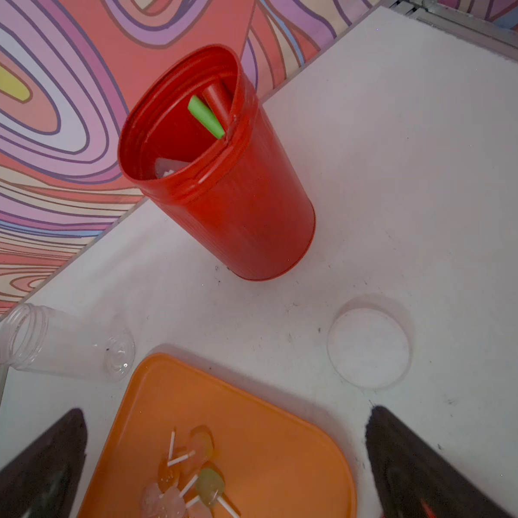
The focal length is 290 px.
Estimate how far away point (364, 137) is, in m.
0.30
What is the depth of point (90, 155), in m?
0.42
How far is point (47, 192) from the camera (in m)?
0.44
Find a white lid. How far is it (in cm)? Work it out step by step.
Location: (368, 347)
Edges: (350, 382), (389, 311)
Size in the image = sqrt((389 - 350)^2 + (382 - 311)^2) = 81 px
True size: about 5.6 cm
Depth = focal length * true size / size in the image = 290 * 5.6 / 81 = 20.0 cm
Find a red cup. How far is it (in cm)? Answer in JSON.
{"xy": [223, 180], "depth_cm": 18.1}
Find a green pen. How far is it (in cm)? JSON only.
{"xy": [204, 117], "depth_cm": 24.1}
